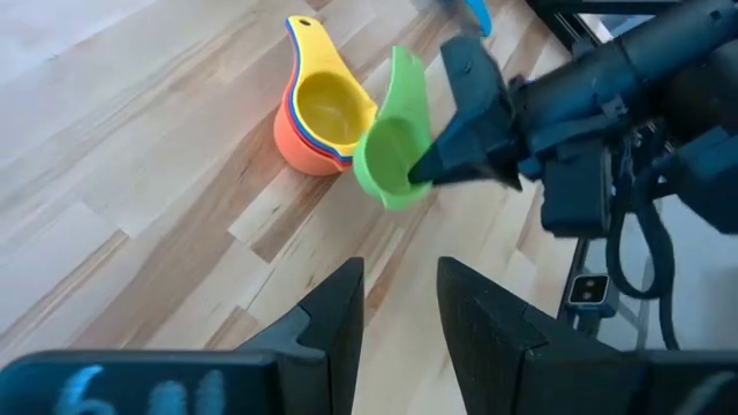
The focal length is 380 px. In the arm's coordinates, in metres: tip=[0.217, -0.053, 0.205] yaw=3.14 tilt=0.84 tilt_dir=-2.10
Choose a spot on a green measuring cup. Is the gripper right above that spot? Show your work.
Green measuring cup: at (391, 148)
Where the gripper would land: (247, 321)
Error right in the picture ≈ 0.077 m
Error up in the picture ≈ 0.127 m
Picture right, in the arm's axes = (cos(yaw), sin(yaw)) = (cos(3.14), sin(3.14)) = (-1.000, 0.002)
Picture up, in the arm's axes = (-sin(yaw), cos(yaw)) = (-0.002, -1.000)
Move = error right × picture right + error up × picture up = 0.077 × (-1.000, 0.002) + 0.127 × (-0.002, -1.000) = (-0.077, -0.127) m
New position = tip + move = (0.217, -0.053) + (-0.077, -0.127) = (0.140, -0.180) m
Length of the move = √((-0.077)² + (-0.127)²) = 0.149 m
Lined up (within 0.02 m)? 0.149 ≥ 0.02, so no
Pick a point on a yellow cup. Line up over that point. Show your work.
Yellow cup: at (325, 106)
Where the gripper would land: (247, 321)
Error right in the picture ≈ 0.041 m
Error up in the picture ≈ 0.186 m
Picture right, in the arm's axes = (cos(yaw), sin(yaw)) = (cos(3.14), sin(3.14)) = (-1.000, 0.002)
Picture up, in the arm's axes = (-sin(yaw), cos(yaw)) = (-0.002, -1.000)
Move = error right × picture right + error up × picture up = 0.041 × (-1.000, 0.002) + 0.186 × (-0.002, -1.000) = (-0.041, -0.186) m
New position = tip + move = (0.217, -0.053) + (-0.041, -0.186) = (0.176, -0.239) m
Length of the move = √((-0.041)² + (-0.186)²) = 0.190 m
Already lined up (within 0.02 m)? 0.190 ≥ 0.02, so no
